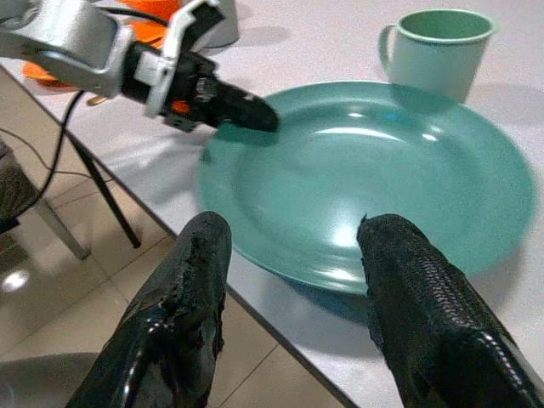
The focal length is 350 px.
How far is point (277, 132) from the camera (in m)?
0.308
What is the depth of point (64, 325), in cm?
93.0
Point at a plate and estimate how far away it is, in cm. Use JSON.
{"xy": [358, 149], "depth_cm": 29.8}
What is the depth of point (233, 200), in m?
0.245
